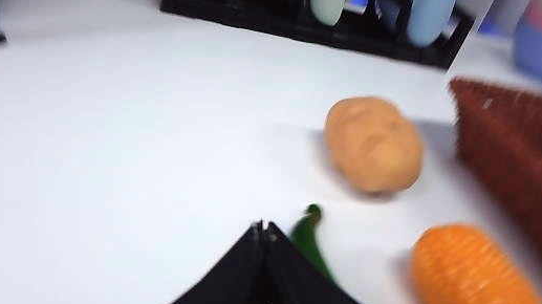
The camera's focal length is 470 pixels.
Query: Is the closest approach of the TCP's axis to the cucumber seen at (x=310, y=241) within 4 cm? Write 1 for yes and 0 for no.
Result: 0
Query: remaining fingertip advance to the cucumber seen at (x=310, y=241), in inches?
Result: Around 5.0 in forward.
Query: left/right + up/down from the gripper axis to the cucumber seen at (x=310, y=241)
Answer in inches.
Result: The sideways and vertical offset from the gripper's axis to the cucumber seen at (x=310, y=241) is 1.1 in to the right and 3.2 in down.
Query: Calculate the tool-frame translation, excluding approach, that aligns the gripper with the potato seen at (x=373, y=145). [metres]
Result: The in-plane displacement from the gripper axis to the potato seen at (x=373, y=145) amounts to 0.075 m to the right and 0.043 m down.
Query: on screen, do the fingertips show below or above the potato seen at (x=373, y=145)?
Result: The fingertips appear below the potato seen at (x=373, y=145) in the frame.
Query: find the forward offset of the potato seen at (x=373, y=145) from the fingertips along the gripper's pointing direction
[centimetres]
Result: Looks like 18.7 cm.
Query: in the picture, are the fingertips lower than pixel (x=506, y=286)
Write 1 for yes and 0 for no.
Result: 0.
